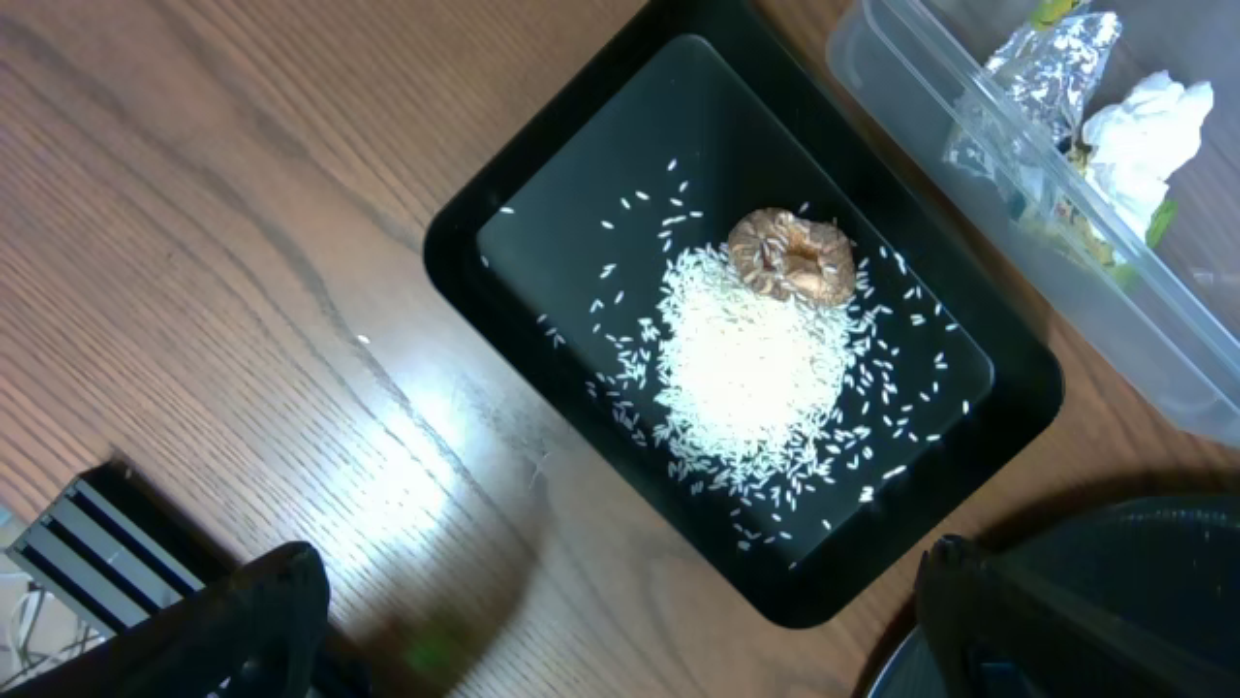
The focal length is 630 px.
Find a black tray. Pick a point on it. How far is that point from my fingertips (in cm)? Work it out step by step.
Where the fingertips would meet: pixel (618, 573), depth ~ 9.5 cm
Black tray: pixel (694, 95), depth ~ 31.2 cm
Ahead = object depth - fingertip depth = 31.2 - 9.5 = 21.7 cm
Right of the fingertips ~ 3.6 cm
Down from the fingertips ~ -16.0 cm
Distance = sqrt(ahead**2 + right**2 + down**2) = sqrt(21.7**2 + 3.6**2 + (-16.0)**2) = 27.2 cm
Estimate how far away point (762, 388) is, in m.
0.33
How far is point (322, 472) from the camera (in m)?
0.34
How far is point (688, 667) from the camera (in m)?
0.36
